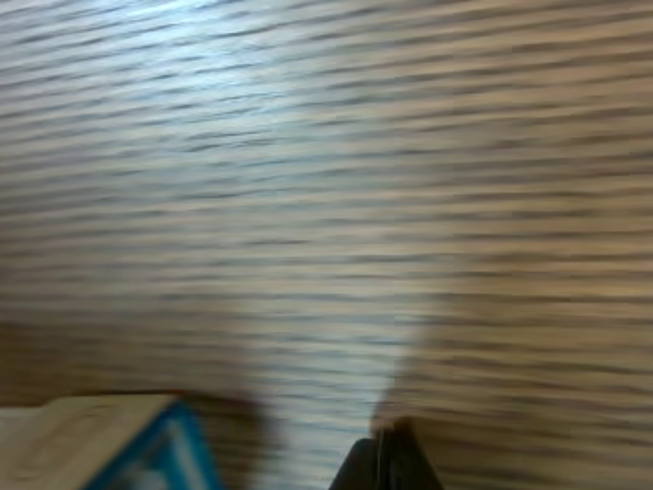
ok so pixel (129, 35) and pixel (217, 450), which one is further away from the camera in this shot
Seen from the camera, of pixel (129, 35) and pixel (217, 450) the further one is pixel (217, 450).
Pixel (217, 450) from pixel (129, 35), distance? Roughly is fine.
From pixel (217, 450) to pixel (129, 35) it is 3 inches.
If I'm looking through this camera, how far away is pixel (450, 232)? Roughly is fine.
The scene depth at pixel (450, 232) is 3 inches.
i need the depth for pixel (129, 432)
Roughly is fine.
Along the camera's viewing axis, pixel (129, 432) is 4 inches out.
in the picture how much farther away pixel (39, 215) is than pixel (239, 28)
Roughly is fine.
Depth-wise, pixel (39, 215) exceeds pixel (239, 28) by 1 inch.
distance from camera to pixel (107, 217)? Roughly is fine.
Seen from the camera, pixel (107, 217) lies at a depth of 4 inches.
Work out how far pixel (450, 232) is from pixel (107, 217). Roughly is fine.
The real-world distance between pixel (450, 232) and pixel (107, 217) is approximately 2 inches.
